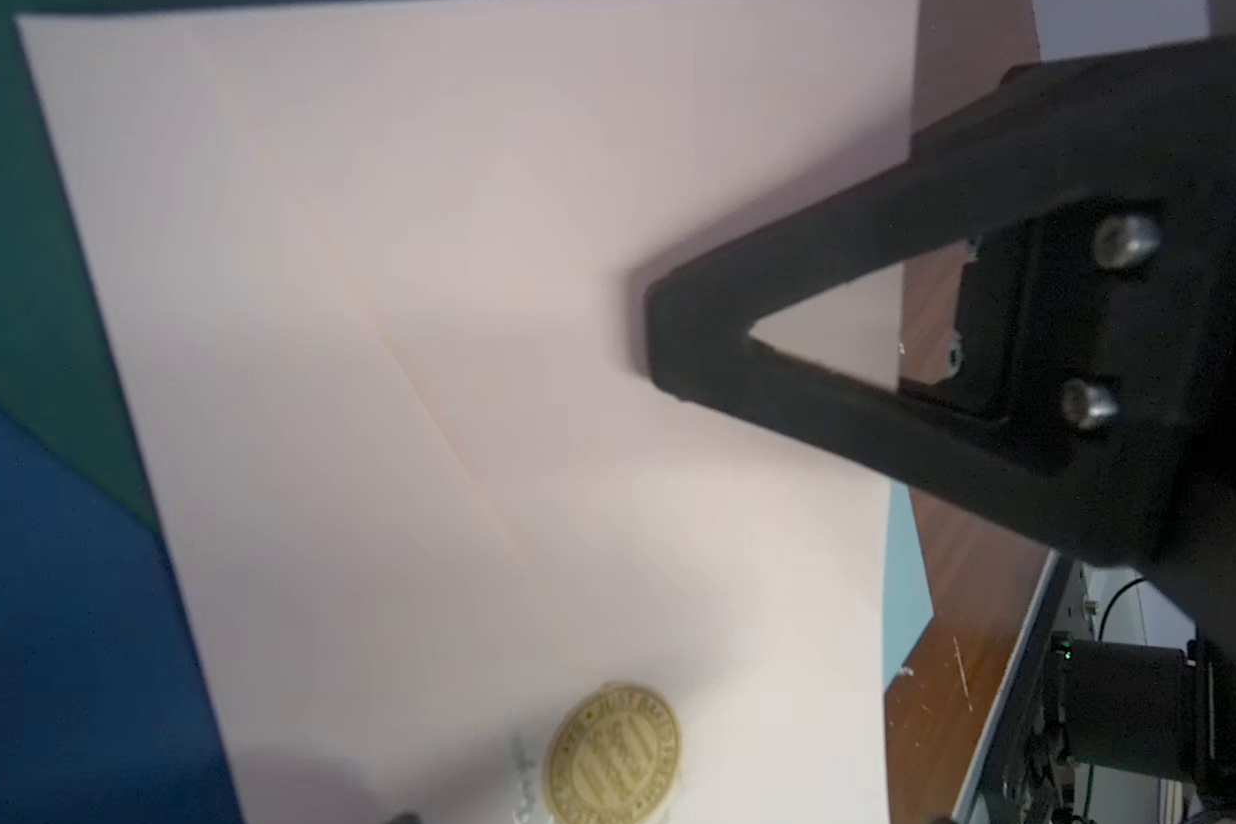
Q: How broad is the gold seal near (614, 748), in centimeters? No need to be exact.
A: roughly 3cm
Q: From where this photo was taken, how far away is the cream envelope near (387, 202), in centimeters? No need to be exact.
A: Close to 10cm.
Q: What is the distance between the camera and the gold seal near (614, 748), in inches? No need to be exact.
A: 5in or so.
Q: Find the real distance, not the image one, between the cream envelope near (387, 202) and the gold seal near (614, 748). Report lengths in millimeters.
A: Roughly 102mm.
